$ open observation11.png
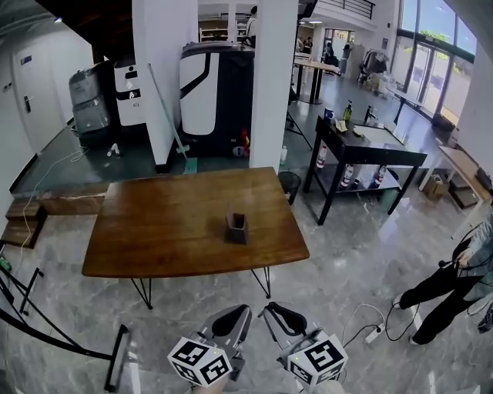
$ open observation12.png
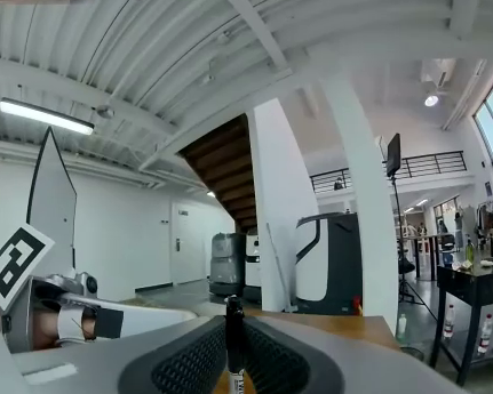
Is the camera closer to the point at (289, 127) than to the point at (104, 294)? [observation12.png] No
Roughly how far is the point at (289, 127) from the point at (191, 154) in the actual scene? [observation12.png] Around 1.89 m
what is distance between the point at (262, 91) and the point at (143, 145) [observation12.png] Around 2.05 m
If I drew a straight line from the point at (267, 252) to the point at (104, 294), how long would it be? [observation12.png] Around 2.92 m
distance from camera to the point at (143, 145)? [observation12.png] Around 2.59 m
